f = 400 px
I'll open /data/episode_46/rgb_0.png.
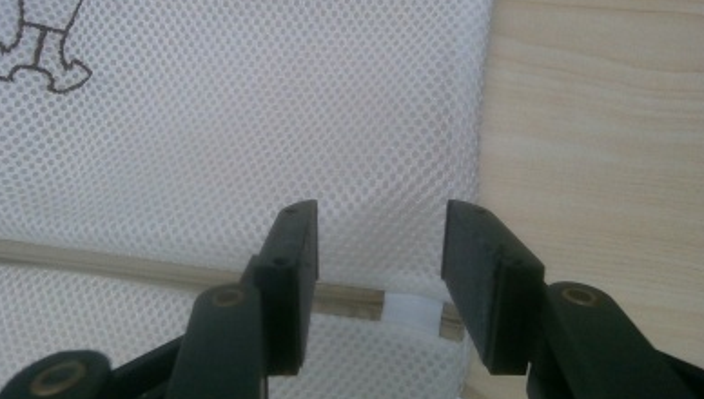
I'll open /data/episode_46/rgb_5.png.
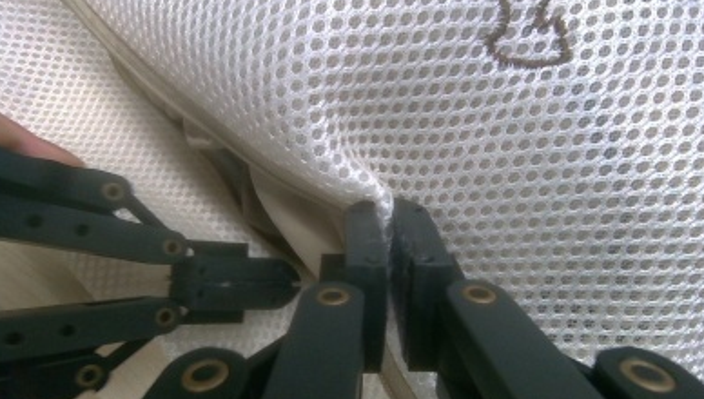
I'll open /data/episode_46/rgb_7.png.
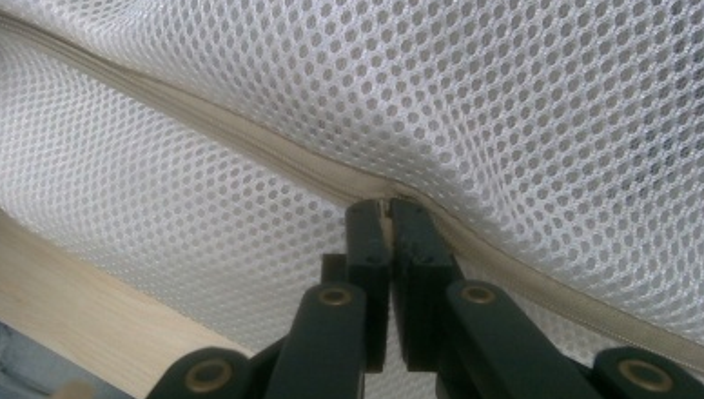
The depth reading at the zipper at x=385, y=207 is 9.6 cm.
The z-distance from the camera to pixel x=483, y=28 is 8.5 cm.
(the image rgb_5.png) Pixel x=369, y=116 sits 9.3 cm from the camera.
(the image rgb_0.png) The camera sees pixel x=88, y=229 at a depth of 17.3 cm.
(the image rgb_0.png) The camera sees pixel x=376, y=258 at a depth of 16.1 cm.
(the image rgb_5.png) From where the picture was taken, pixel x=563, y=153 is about 8.4 cm away.
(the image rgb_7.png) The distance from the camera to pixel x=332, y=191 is 10.2 cm.
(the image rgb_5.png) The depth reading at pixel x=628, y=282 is 8.8 cm.
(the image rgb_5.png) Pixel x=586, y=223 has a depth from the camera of 8.7 cm.
